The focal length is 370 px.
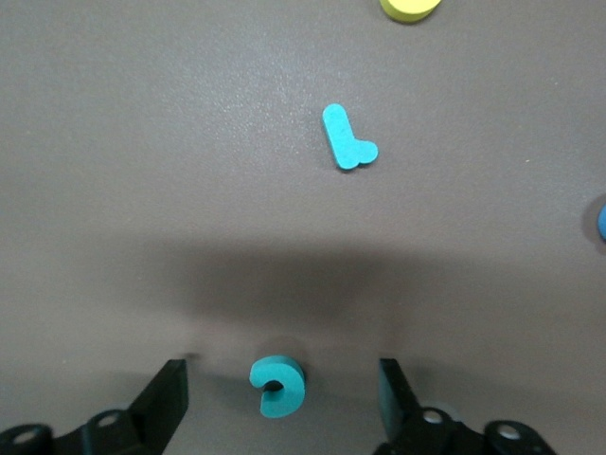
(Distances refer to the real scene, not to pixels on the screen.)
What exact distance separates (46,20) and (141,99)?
0.147 feet

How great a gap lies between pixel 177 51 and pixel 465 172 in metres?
0.126

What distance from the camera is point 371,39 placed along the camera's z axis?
0.475 feet

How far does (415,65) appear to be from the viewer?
146 millimetres

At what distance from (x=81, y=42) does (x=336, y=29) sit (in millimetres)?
100

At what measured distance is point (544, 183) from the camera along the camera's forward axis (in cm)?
15.4

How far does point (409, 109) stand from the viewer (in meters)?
0.148

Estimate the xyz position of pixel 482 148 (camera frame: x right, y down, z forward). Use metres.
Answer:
(0.073, -0.034, 0.151)

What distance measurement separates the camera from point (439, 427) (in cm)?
10.2

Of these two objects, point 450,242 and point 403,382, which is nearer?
point 403,382

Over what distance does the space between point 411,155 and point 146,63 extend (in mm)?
112

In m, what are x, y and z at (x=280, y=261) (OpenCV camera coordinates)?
(-0.011, 0.012, 0.155)

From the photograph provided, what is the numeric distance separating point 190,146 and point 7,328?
0.110 metres

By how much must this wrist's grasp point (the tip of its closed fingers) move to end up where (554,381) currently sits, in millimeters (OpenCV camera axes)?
(123, 6, 0)

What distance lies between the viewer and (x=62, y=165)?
5.79 inches

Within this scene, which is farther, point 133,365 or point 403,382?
point 133,365

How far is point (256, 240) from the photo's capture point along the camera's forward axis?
0.153 meters

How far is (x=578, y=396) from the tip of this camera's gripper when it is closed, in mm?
135

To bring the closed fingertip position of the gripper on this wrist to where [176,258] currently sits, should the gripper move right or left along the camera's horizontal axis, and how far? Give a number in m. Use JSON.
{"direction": "left", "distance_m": 0.044}

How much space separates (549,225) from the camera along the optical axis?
0.156 m

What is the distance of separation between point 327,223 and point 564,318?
0.375 ft

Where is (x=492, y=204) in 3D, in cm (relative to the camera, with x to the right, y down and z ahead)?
(7.9, -1.2, 15.4)

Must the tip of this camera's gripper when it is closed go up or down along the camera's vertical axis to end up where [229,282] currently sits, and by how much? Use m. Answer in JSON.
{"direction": "up", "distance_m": 0.041}

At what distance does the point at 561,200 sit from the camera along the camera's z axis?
0.155 meters
